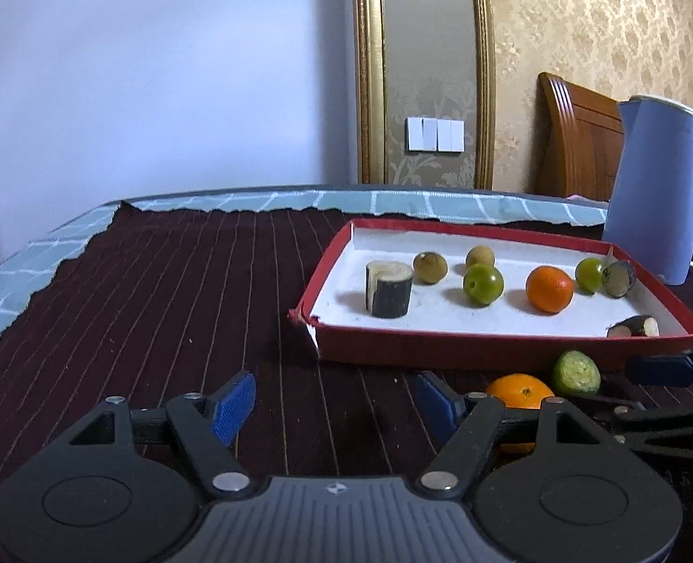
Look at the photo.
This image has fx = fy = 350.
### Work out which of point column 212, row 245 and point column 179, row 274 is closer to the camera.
Point column 179, row 274 is closest.

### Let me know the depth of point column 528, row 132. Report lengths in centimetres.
Approximately 98.6 cm.

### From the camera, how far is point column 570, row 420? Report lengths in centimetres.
7.8 cm.

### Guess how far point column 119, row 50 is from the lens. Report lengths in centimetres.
About 67.7 cm.

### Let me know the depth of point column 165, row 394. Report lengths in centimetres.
I'd say 18.9 cm.

